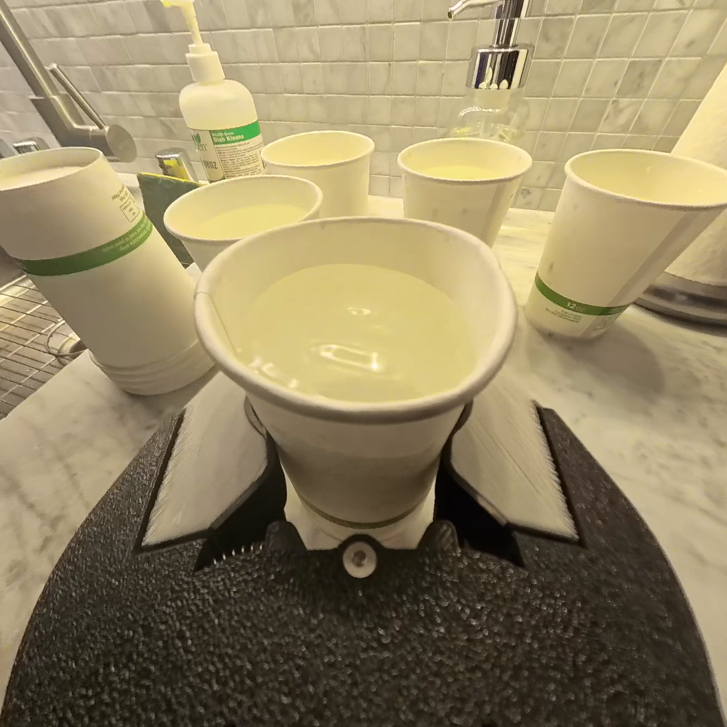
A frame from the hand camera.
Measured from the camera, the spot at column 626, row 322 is 25cm away.
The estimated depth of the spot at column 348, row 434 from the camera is 6cm.
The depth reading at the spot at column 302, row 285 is 12cm.
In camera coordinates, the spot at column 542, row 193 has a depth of 38cm.
